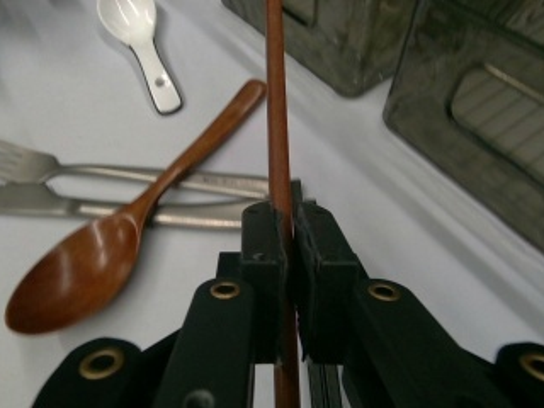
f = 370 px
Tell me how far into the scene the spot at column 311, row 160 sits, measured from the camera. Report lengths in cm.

Around 20.4 cm

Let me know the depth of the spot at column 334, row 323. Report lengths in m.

Around 0.076 m

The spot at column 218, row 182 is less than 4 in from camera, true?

No

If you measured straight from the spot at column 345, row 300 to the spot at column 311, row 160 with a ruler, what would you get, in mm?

Around 136 mm

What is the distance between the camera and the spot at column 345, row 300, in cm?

Around 7.5 cm

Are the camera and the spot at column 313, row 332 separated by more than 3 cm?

Yes

